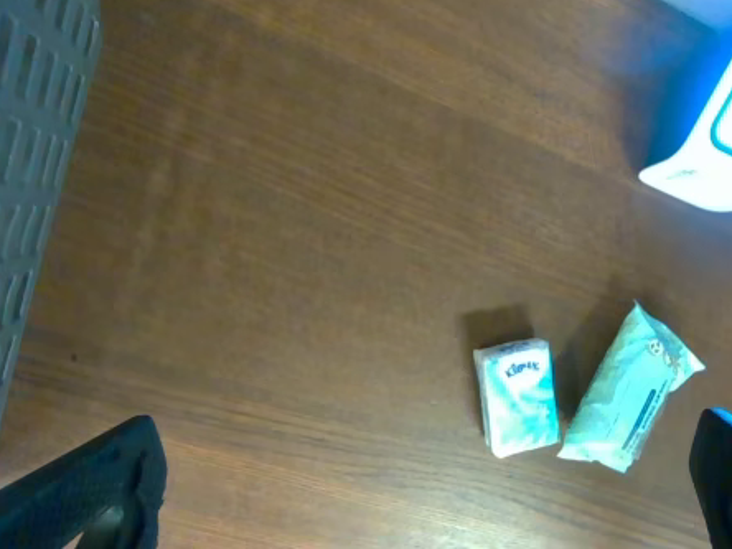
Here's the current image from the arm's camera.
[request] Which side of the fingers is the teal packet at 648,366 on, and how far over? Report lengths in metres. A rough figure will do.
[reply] 0.16 metres right
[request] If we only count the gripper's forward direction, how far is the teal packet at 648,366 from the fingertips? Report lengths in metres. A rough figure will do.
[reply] 0.25 metres
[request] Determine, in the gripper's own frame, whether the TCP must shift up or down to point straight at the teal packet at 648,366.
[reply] down
